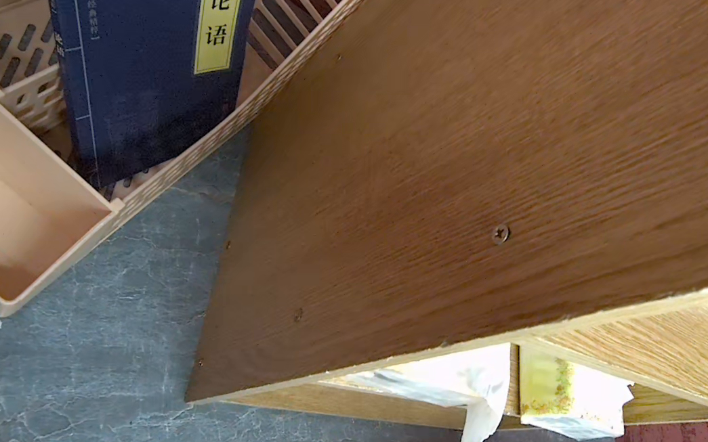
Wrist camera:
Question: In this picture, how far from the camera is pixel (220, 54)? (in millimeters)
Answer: Roughly 397 mm.

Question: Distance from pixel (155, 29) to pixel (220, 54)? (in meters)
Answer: Roughly 0.06 m.

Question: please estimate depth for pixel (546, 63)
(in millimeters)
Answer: Roughly 173 mm.

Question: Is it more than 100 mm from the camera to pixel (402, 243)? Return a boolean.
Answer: True

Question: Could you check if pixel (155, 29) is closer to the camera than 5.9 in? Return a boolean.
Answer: False

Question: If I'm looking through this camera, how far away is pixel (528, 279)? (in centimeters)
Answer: Roughly 15 cm.

